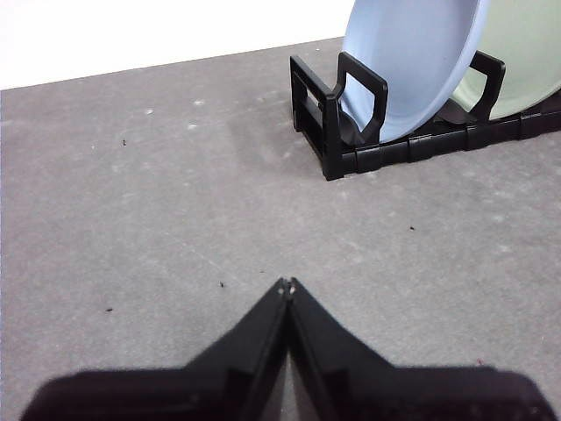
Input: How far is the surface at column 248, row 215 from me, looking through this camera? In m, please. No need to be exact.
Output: Roughly 0.32 m from the viewpoint.
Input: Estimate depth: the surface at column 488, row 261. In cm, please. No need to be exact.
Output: Maybe 26 cm.
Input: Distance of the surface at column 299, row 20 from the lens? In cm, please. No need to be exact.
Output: 70 cm from the camera.
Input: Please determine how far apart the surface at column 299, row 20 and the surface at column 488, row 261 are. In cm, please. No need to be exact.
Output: Straight line: 58 cm.
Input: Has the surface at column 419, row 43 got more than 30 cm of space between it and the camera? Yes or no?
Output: yes
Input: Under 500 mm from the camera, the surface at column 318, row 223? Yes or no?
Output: yes
